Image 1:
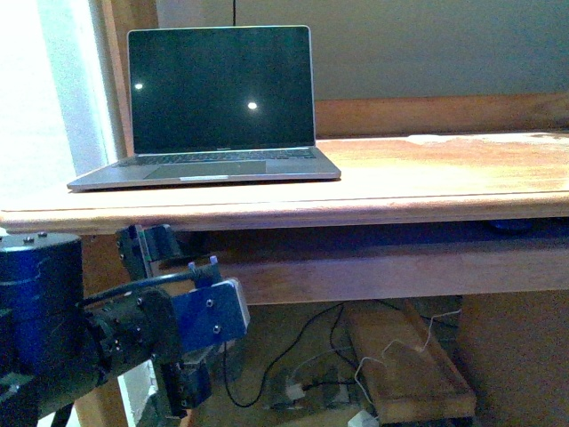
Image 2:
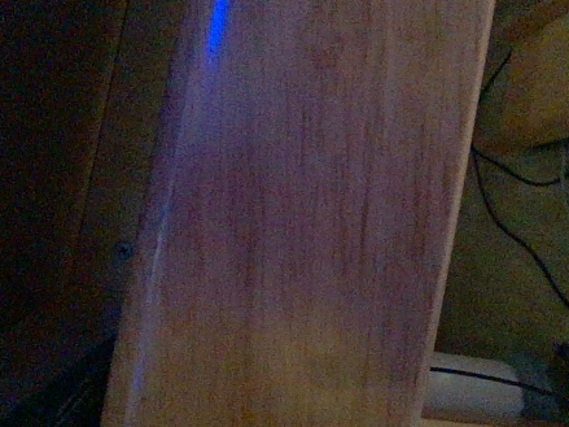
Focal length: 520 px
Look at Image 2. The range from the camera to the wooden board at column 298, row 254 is 2.9 in.
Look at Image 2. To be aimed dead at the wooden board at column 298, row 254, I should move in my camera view up.
